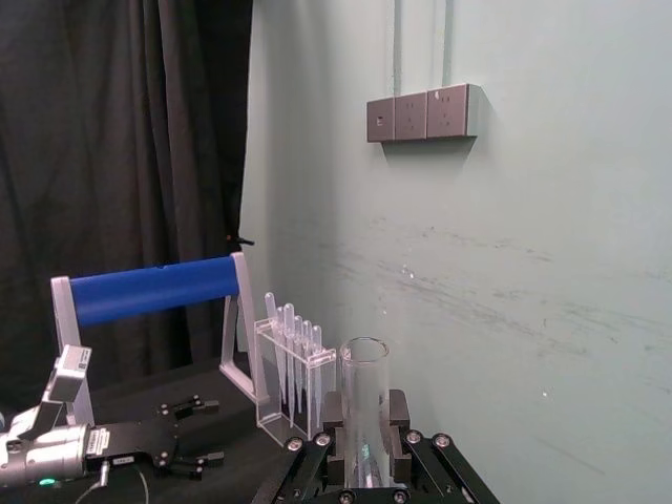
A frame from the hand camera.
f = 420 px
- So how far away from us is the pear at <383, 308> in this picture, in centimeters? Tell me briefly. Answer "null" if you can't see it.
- null
